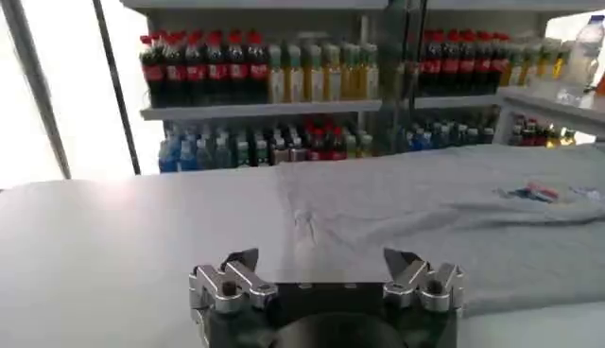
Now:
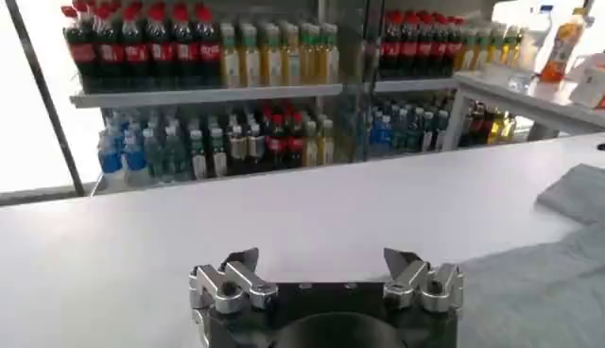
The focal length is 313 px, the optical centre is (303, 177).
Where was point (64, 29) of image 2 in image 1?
[140, 54]
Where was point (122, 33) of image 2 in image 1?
[185, 56]
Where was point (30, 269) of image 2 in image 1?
[105, 218]
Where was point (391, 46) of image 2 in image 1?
[432, 64]
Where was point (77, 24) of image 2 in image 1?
[150, 49]
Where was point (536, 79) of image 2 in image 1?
[592, 93]
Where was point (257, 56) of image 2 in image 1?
[301, 74]
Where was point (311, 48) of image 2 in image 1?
[352, 67]
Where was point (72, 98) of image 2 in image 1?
[142, 112]
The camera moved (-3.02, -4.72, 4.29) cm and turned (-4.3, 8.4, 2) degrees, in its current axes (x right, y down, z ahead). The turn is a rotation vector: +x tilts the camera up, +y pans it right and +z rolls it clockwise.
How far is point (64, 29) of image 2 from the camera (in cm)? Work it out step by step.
Same point in image 1: (140, 54)
Lens distortion: small
With the camera's turn undone = (140, 54) rotated by (4.3, -8.4, -2) degrees = (64, 20)
Shift in y = 20 − 29 = -9 px, too small to triangulate
Estimated depth ≈ 88.6 cm
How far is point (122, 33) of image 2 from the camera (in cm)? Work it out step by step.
Same point in image 1: (185, 56)
Lens distortion: small
With the camera's turn undone = (185, 56) rotated by (4.3, -8.4, -2) degrees = (119, 24)
Shift in y = 24 − 33 = -9 px, too small to triangulate
Estimated depth ≈ 90.8 cm
